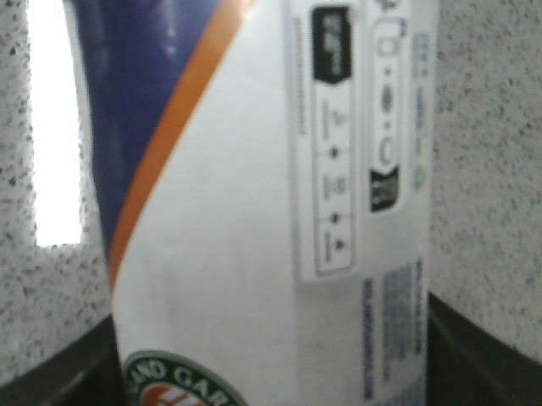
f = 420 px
What is the depth value of the point at <308, 96>? A rough figure will do.
Answer: About 2 in
What is the depth value of the point at <19, 348>? A rough figure will do.
Answer: About 6 in
What is the depth value of the point at <481, 341>? A rough figure will do.
Answer: About 3 in
The point at <414, 57> is how far from the point at <385, 218>? A rough figure will do.
Answer: About 1 in
